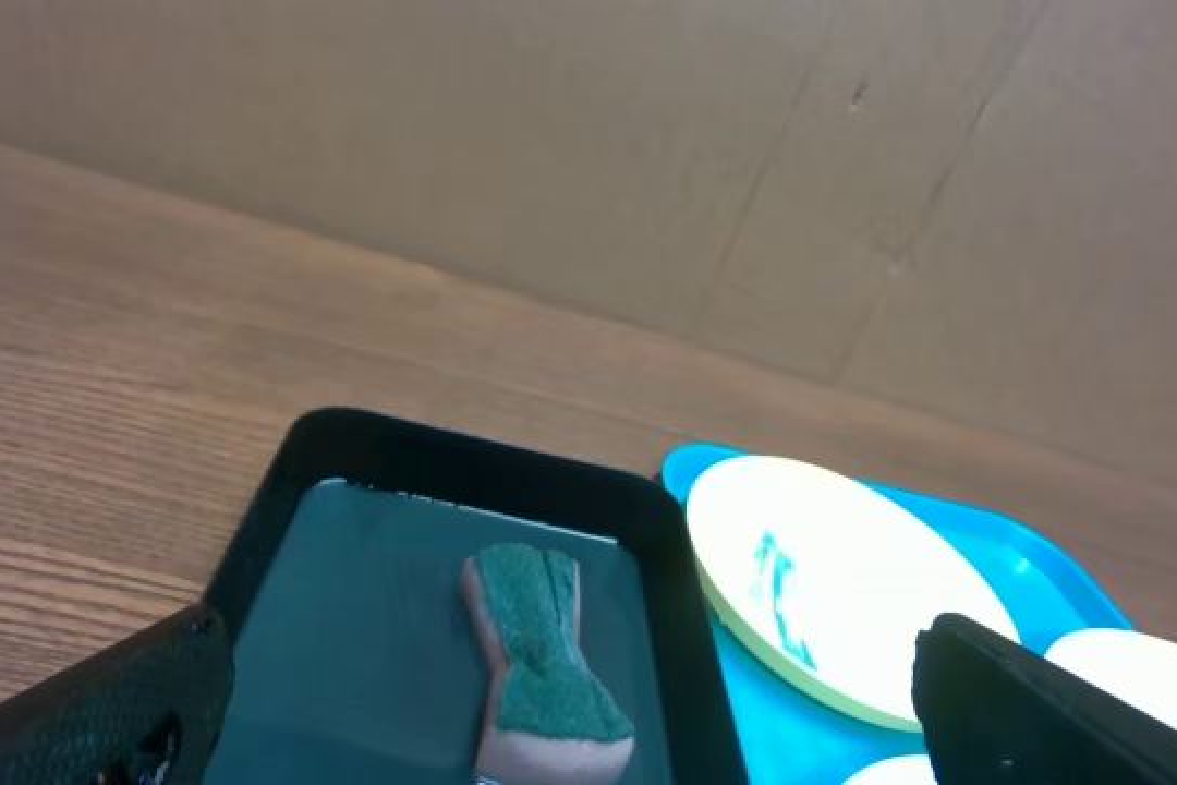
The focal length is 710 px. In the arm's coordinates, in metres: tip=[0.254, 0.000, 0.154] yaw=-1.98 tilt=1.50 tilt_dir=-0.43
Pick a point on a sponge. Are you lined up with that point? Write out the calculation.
Sponge: pixel (556, 729)
Going straight down, the gripper lands: below the image
Gap right in the image ≈ 0.040 m
Gap up in the image ≈ 0.086 m
Image right, in the arm's axes = (cos(yaw), sin(yaw)) = (cos(-1.98), sin(-1.98)) = (-0.398, -0.917)
Image up, in the arm's axes = (-sin(yaw), cos(yaw)) = (0.917, -0.398)
Move = gap right × image right + gap up × image up = 0.040 × (-0.398, -0.917) + 0.086 × (0.917, -0.398) = (0.063, -0.071) m
Goal = tip + move = (0.254, 0.000) + (0.063, -0.071) = (0.317, -0.071) m
Distance to move = √(0.063² + (-0.071)²) = 0.095 m
Lined up (within 0.02 m)? 0.095 ≥ 0.02, so no
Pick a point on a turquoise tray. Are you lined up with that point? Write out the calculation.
Turquoise tray: pixel (807, 744)
Going straight down, the gripper lands: below the image
Gap right in the image ≈ 0.158 m
Gap up in the image ≈ 0.119 m
Image right, in the arm's axes = (cos(yaw), sin(yaw)) = (cos(-1.98), sin(-1.98)) = (-0.398, -0.917)
Image up, in the arm's axes = (-sin(yaw), cos(yaw)) = (0.917, -0.398)
Move = gap right × image right + gap up × image up = 0.158 × (-0.398, -0.917) + 0.119 × (0.917, -0.398) = (0.046, -0.192) m
Goal = tip + move = (0.254, 0.000) + (0.046, -0.192) = (0.300, -0.192) m
Distance to move = √(0.046² + (-0.192)²) = 0.197 m
Lined up (within 0.02 m)? 0.197 ≥ 0.02, so no
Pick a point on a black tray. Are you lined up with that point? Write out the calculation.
Black tray: pixel (352, 709)
Going straight down, the gripper lands: below the image
Gap right in the image ≈ -0.029 m
Gap up in the image ≈ 0.093 m
Image right, in the arm's axes = (cos(yaw), sin(yaw)) = (cos(-1.98), sin(-1.98)) = (-0.398, -0.917)
Image up, in the arm's axes = (-sin(yaw), cos(yaw)) = (0.917, -0.398)
Move = gap right × image right + gap up × image up = -0.029 × (-0.398, -0.917) + 0.093 × (0.917, -0.398) = (0.097, -0.010) m
Goal = tip + move = (0.254, 0.000) + (0.097, -0.010) = (0.351, -0.010) m
Distance to move = √(0.097² + (-0.010)²) = 0.098 m
Lined up (within 0.02 m)? 0.098 ≥ 0.02, so no
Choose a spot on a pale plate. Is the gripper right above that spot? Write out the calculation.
Pale plate: pixel (831, 576)
Going straight down, the gripper lands: below the image
Gap right in the image ≈ 0.205 m
Gap up in the image ≈ 0.227 m
Image right, in the arm's axes = (cos(yaw), sin(yaw)) = (cos(-1.98), sin(-1.98)) = (-0.398, -0.917)
Image up, in the arm's axes = (-sin(yaw), cos(yaw)) = (0.917, -0.398)
Move = gap right × image right + gap up × image up = 0.205 × (-0.398, -0.917) + 0.227 × (0.917, -0.398) = (0.127, -0.278) m
Goal = tip + move = (0.254, 0.000) + (0.127, -0.278) = (0.381, -0.278) m
Distance to move = √(0.127² + (-0.278)²) = 0.306 m
Lined up (within 0.02 m)? 0.306 ≥ 0.02, so no
